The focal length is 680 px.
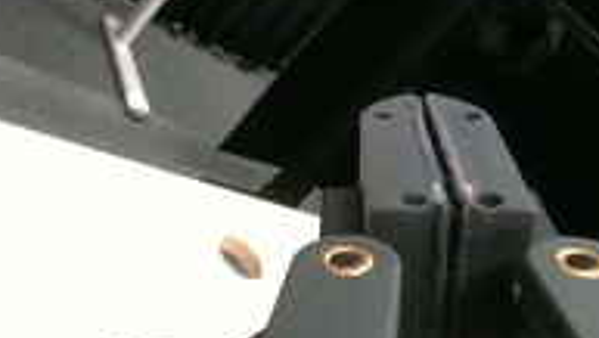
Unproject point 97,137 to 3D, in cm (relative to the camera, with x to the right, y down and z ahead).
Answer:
(-52.1, -8.5, 181.0)

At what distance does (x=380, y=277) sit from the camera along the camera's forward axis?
0.068 m

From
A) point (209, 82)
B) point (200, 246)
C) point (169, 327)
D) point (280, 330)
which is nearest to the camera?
point (280, 330)

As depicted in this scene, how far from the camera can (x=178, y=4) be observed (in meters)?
2.582

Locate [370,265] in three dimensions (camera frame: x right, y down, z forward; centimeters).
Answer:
(0.7, 1.0, 7.0)

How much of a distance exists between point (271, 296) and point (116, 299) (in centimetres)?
15.6

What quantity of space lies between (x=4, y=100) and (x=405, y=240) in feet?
5.753

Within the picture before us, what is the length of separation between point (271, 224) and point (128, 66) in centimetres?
160.9

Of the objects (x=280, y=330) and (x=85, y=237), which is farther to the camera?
(x=85, y=237)

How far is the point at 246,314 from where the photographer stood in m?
0.540

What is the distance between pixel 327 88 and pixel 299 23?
106.2 cm

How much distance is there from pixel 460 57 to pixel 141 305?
1463 mm

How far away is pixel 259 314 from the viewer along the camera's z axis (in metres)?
0.549

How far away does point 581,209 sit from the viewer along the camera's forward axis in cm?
143.8

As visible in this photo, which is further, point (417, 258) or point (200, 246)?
point (200, 246)

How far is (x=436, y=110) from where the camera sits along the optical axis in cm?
10.5

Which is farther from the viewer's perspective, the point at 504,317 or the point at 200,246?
the point at 200,246

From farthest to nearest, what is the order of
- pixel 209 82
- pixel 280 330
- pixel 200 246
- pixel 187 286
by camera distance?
pixel 209 82 > pixel 200 246 > pixel 187 286 > pixel 280 330

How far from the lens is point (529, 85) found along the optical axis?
1.611 m

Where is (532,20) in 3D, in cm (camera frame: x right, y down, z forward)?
(59.2, -37.7, 164.2)

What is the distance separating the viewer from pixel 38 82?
5.965 ft

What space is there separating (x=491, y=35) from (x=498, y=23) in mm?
37

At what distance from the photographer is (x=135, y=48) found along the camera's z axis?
92.12 inches
